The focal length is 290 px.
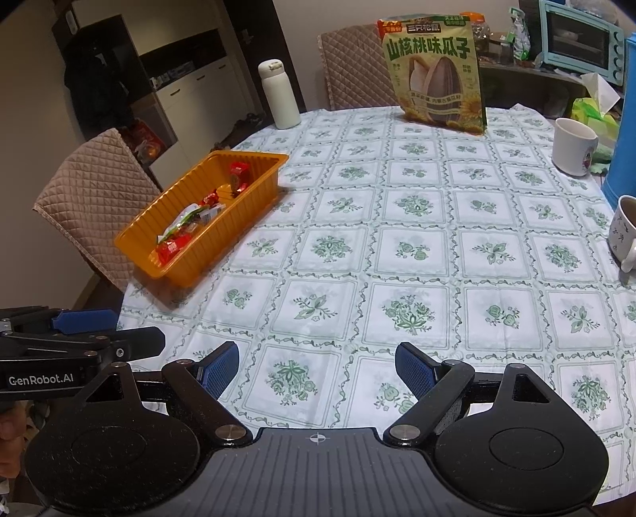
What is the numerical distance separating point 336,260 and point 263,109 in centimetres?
335.6

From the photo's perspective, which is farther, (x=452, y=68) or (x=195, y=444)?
(x=452, y=68)

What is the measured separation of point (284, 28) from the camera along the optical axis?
110.7cm

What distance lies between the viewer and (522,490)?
0.032 meters

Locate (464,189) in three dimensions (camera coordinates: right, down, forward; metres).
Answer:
(0.216, -0.126, 0.387)

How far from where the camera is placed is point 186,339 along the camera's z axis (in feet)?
1.093

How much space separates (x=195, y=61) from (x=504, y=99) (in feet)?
8.709

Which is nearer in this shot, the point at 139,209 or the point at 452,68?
the point at 452,68

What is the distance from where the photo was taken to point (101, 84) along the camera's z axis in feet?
4.550

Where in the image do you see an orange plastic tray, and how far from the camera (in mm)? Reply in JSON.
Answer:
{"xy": [254, 195], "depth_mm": 425}

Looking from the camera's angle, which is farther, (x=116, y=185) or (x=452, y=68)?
(x=116, y=185)

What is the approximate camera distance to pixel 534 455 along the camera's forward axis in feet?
0.131

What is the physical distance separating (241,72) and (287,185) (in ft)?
9.982

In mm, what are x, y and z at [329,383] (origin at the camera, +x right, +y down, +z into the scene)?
(11, 99, 262)

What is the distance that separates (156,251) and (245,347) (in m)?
0.261

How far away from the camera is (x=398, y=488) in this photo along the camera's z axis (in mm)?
41

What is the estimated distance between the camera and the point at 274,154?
45.1 centimetres

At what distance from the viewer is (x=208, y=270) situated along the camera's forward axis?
407mm
